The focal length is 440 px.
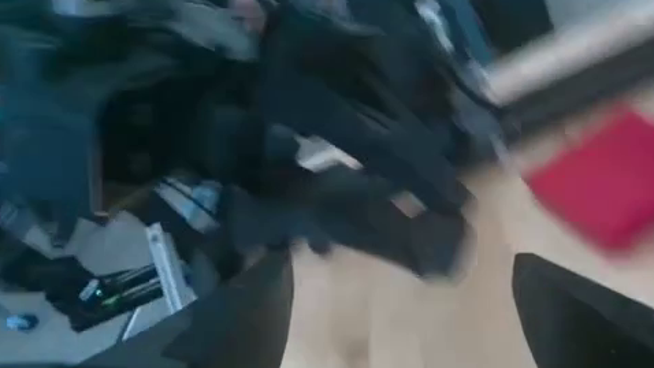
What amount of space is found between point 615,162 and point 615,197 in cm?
4.1

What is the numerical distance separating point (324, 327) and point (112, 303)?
0.402 m

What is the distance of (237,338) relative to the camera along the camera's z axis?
7.2 cm

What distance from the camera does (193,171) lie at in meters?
0.174

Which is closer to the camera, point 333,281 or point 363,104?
point 363,104

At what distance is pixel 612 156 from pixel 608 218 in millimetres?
67

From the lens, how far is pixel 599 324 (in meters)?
0.067

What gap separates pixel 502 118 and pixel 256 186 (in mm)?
374

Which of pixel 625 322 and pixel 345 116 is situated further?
pixel 345 116

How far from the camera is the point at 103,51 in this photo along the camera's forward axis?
171 millimetres

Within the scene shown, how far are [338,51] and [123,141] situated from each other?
8.6cm

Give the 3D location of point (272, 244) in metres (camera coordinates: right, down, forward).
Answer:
(-0.025, 0.029, 0.213)

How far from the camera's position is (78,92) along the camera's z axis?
0.519ft

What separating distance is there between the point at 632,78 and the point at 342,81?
396 millimetres

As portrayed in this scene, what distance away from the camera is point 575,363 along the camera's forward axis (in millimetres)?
75

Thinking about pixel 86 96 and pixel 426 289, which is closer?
pixel 86 96

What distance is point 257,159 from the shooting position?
19.3 centimetres

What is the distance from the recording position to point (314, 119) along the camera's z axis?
181 mm

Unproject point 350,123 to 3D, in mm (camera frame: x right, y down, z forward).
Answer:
(10, -24, 179)

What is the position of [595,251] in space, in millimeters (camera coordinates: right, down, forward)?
(207, 51, 324)

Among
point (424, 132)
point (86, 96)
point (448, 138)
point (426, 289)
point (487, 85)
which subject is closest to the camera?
point (86, 96)

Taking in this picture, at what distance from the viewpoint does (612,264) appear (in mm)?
309

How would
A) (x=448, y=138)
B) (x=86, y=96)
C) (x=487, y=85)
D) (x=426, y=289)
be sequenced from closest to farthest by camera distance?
1. (x=86, y=96)
2. (x=426, y=289)
3. (x=448, y=138)
4. (x=487, y=85)
